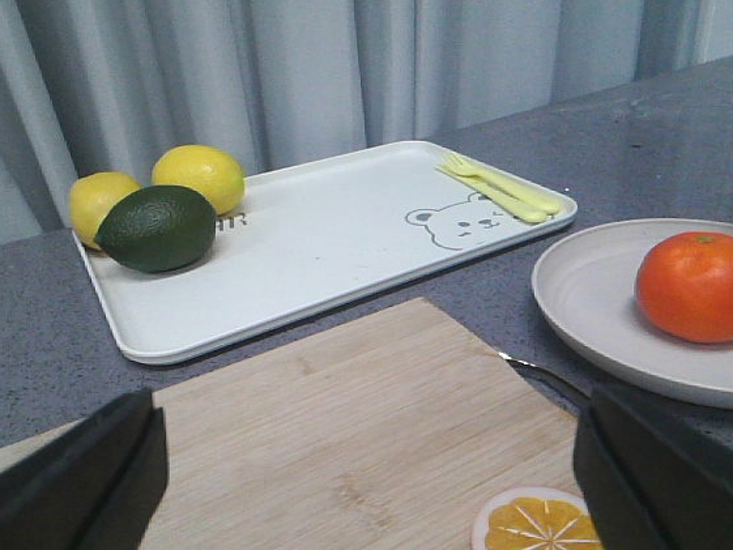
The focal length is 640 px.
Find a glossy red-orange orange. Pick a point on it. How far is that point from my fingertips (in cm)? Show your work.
Where the fingertips would meet: pixel (366, 466), depth ≈ 11.6 cm
Glossy red-orange orange: pixel (706, 286), depth ≈ 36.1 cm
Forward = object depth − fingertip depth = 36.1 − 11.6 = 24.5 cm
Right of the fingertips ≈ 18.8 cm
Down from the fingertips ≈ -3.1 cm
Total distance = √(forward² + right² + down²) = √(24.5² + 18.8² + (-3.1)²) = 31.0 cm
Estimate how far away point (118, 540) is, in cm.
9.9
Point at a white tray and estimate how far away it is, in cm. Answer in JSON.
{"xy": [325, 231], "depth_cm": 54.7}
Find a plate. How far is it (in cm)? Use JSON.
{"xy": [584, 276], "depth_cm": 45.2}
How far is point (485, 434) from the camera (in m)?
0.307
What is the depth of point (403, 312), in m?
0.407
